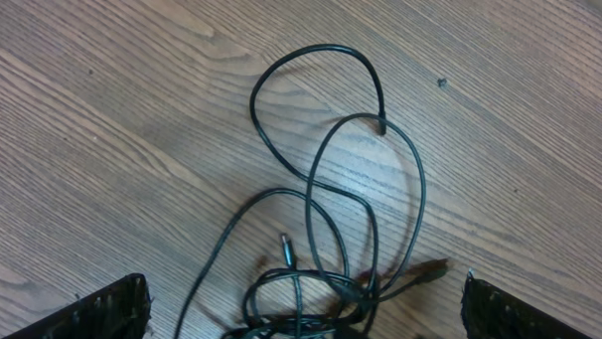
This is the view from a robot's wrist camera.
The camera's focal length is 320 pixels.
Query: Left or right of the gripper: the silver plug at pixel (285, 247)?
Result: Left.
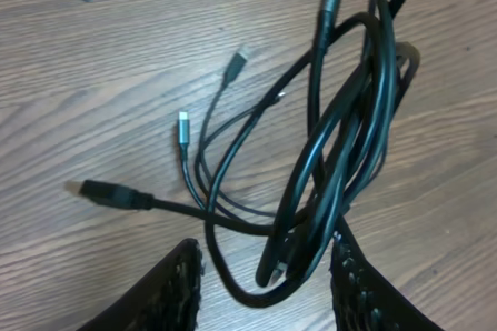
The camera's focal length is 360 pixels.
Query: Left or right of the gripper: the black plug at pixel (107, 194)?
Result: Left.
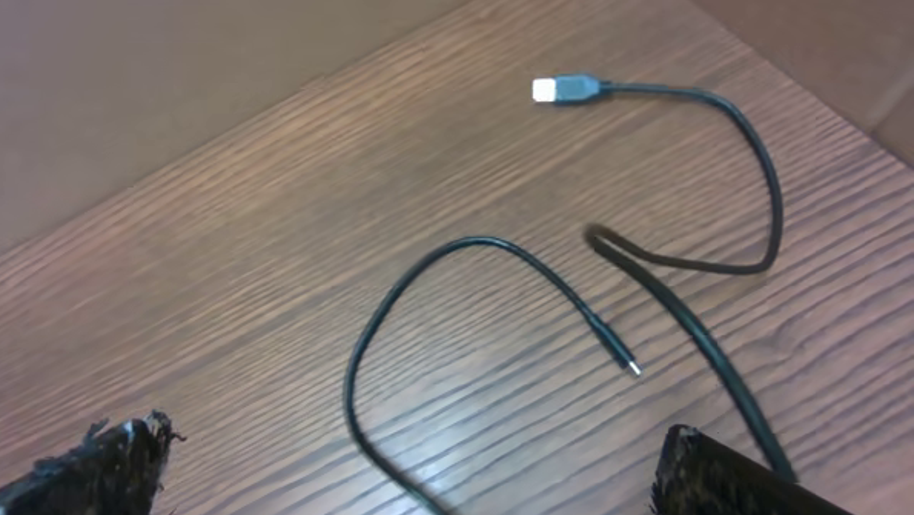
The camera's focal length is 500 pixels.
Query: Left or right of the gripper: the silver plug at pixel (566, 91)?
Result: Right.
